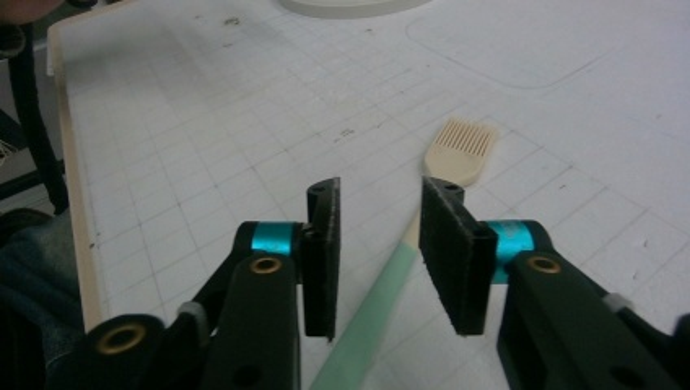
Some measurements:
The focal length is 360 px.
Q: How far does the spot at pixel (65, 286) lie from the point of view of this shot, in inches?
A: approximately 11.3 inches
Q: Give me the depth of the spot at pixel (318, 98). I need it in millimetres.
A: approximately 261 millimetres
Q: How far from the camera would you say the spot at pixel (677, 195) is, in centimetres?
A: approximately 17.0 centimetres
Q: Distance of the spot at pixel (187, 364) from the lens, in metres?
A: approximately 0.060 metres
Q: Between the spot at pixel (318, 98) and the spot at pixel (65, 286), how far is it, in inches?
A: approximately 10.1 inches
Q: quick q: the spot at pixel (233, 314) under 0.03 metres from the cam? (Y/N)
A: N
